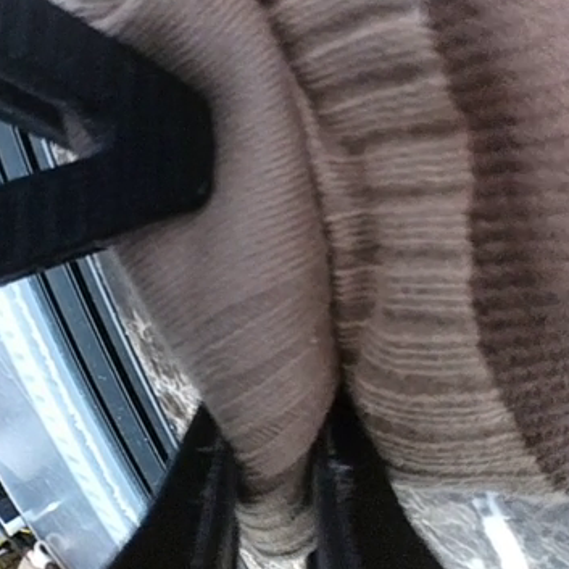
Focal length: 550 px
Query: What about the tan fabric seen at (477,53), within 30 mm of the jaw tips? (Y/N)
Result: N
